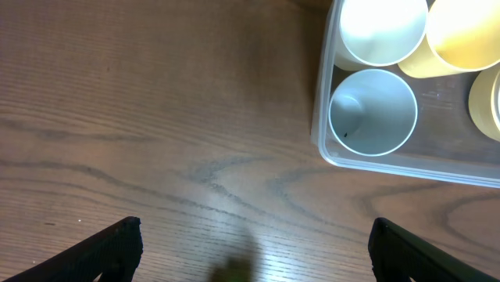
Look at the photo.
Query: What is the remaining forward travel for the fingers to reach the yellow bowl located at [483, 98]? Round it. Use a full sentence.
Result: Looking down the gripper's axis, the fingertips are behind the yellow bowl located at [483, 98] by 19 cm.
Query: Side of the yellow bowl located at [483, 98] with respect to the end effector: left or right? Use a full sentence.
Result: The yellow bowl located at [483, 98] lies to the gripper's right.
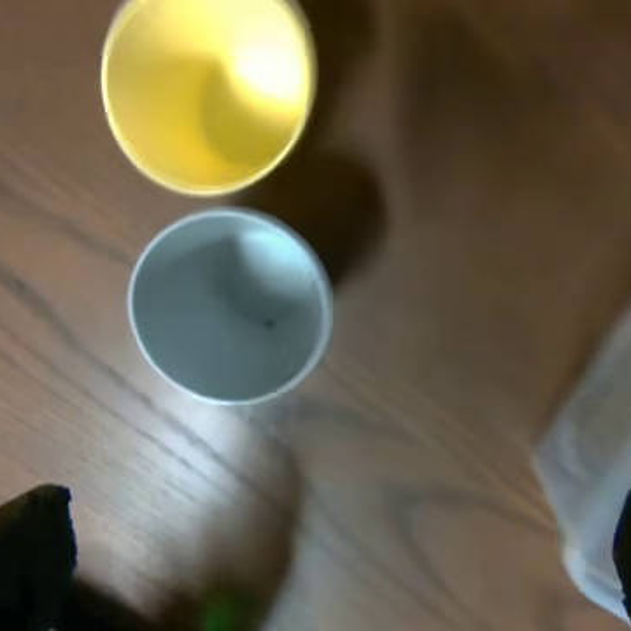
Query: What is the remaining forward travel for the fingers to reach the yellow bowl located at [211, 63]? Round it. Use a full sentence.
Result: Looking down the gripper's axis, the fingertips are behind the yellow bowl by 23 cm.
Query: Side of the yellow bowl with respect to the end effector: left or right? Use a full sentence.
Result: The yellow bowl lies to the gripper's left.
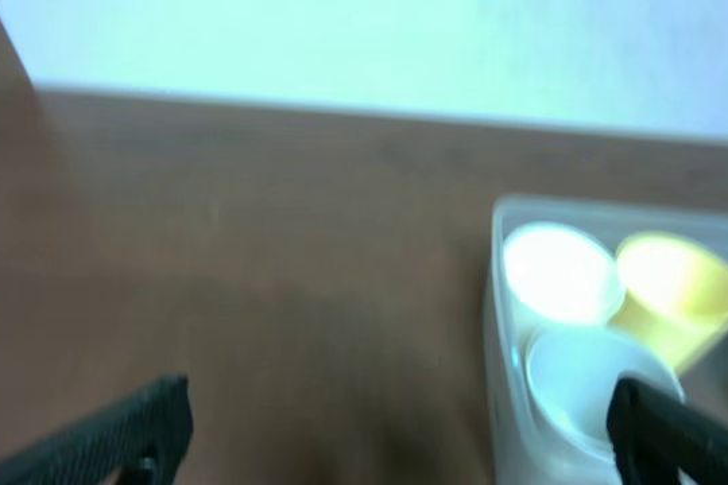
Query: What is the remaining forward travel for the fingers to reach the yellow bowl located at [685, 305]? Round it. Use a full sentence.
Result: Looking down the gripper's axis, the fingertips are behind the yellow bowl located at [685, 305] by 18 cm.
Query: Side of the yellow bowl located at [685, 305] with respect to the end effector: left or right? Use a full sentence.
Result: The yellow bowl located at [685, 305] lies to the gripper's right.
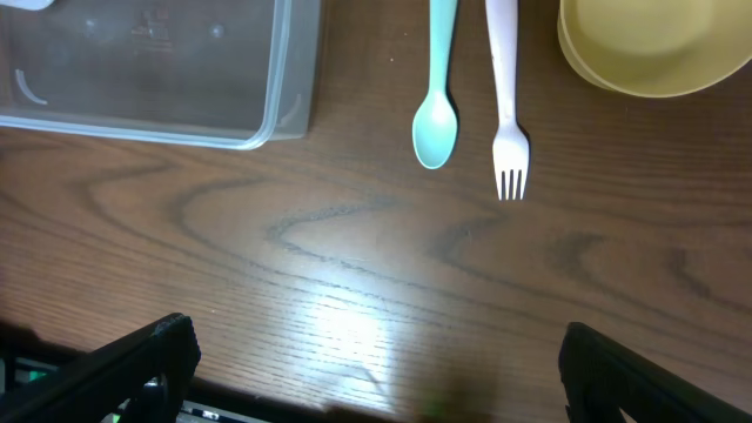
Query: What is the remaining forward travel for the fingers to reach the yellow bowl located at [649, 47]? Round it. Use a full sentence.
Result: Looking down the gripper's axis, the fingertips are behind the yellow bowl by 22 cm.
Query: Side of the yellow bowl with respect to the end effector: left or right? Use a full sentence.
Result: The yellow bowl lies to the gripper's right.
